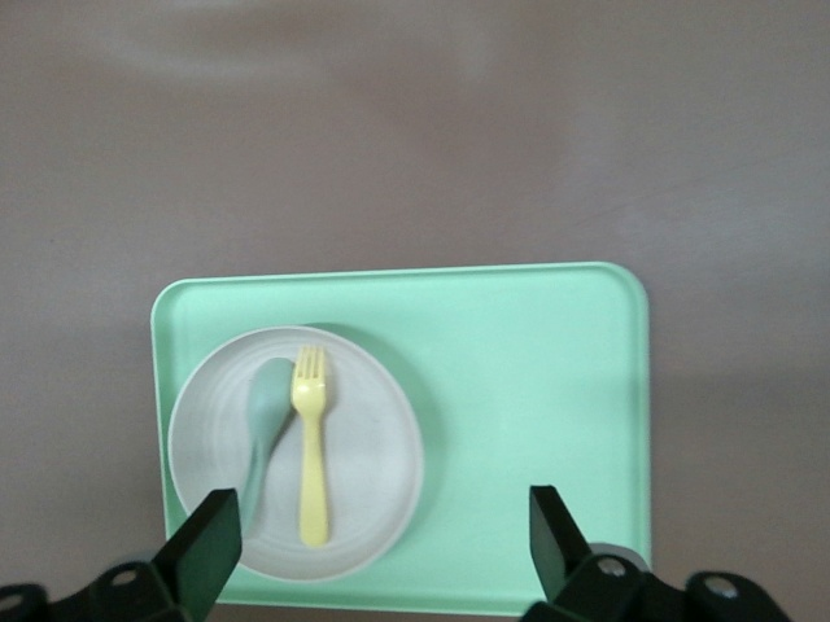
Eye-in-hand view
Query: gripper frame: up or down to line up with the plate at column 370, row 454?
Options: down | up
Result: down
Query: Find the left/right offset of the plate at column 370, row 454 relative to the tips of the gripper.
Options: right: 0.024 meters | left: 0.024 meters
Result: left: 0.024 meters
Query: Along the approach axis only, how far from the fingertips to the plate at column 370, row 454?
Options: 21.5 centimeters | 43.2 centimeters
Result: 21.5 centimeters
